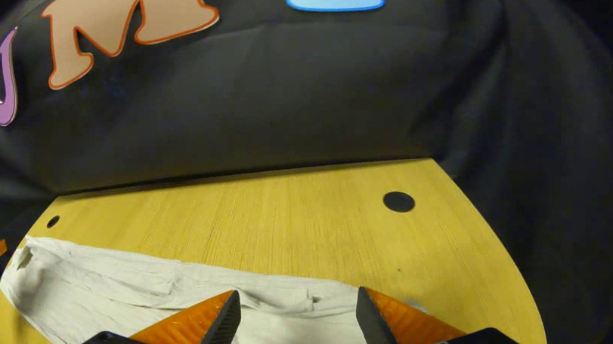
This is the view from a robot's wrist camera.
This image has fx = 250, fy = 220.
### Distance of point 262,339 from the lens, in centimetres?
About 18.3 centimetres.

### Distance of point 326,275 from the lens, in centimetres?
About 26.1 centimetres.

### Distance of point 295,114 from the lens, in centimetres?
About 39.1 centimetres.

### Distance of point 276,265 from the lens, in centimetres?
About 27.9 centimetres.

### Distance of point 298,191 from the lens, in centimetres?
About 41.8 centimetres.

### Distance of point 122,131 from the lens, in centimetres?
About 36.0 centimetres.

